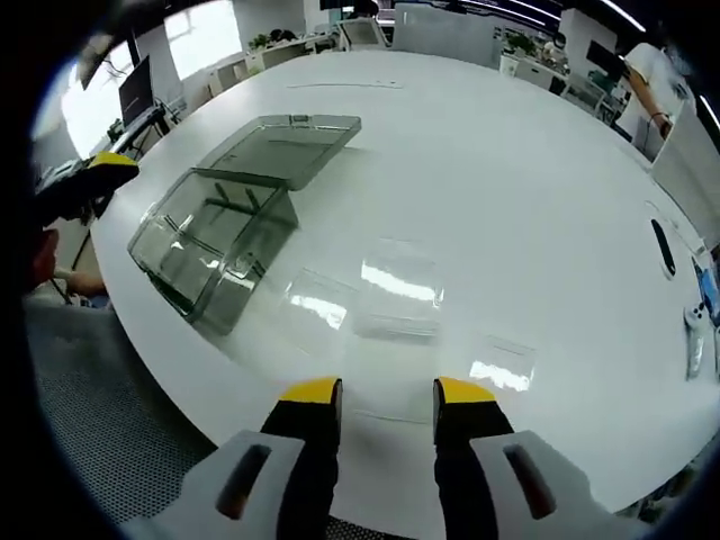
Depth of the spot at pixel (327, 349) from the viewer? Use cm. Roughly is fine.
14

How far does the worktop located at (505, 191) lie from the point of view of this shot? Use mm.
209

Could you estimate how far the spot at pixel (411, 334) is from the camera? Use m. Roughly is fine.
0.15

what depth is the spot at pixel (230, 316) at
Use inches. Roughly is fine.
6

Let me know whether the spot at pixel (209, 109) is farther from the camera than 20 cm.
yes

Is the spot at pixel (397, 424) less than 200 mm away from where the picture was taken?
yes

